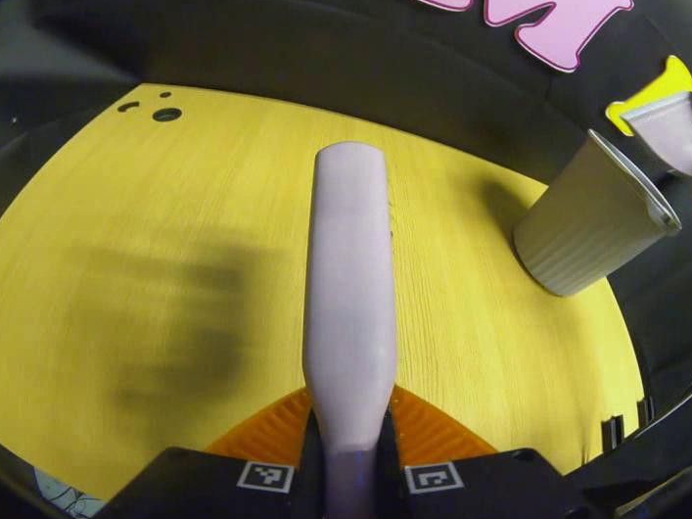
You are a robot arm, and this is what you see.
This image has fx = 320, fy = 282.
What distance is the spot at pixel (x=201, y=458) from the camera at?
About 6.8cm.
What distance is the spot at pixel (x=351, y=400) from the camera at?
About 9.5cm.
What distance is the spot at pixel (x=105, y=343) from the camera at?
About 18.7cm.
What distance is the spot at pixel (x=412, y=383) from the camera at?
About 25.7cm.
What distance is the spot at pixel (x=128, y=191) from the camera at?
About 27.3cm.
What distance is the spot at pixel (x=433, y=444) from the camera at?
About 8.9cm.
